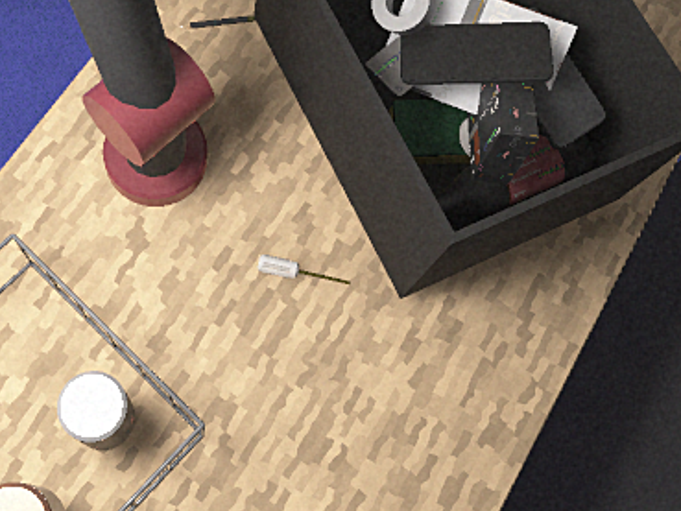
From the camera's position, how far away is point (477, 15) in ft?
3.19

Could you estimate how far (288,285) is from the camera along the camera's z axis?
1.03 m

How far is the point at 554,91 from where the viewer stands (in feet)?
3.21

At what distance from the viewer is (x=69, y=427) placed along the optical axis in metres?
0.84

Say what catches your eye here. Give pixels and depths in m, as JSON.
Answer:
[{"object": "screwdriver", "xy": [288, 268], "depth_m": 1.016}, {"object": "phone", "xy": [477, 54], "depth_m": 0.946}]

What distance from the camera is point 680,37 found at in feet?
3.93

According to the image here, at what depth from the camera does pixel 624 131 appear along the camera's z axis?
1035mm

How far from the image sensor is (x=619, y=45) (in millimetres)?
976

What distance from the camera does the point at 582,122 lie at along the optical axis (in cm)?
98.4
